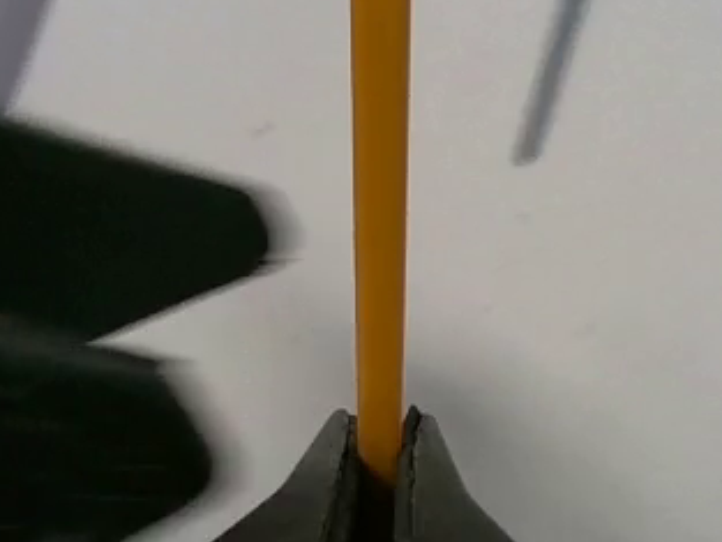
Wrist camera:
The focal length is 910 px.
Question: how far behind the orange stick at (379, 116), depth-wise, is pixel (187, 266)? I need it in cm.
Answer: approximately 6.8 centimetres

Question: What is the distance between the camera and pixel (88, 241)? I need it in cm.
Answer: approximately 16.9 centimetres

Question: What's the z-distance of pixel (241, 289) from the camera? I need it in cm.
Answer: approximately 41.6 centimetres

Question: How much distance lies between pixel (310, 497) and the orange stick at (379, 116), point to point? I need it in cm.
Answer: approximately 4.4 centimetres

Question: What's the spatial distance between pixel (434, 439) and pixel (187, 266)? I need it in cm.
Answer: approximately 6.5 centimetres

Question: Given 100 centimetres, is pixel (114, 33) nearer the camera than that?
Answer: yes

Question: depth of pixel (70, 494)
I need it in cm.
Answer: approximately 8.5 centimetres

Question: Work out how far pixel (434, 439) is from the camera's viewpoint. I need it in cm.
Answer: approximately 12.8 centimetres

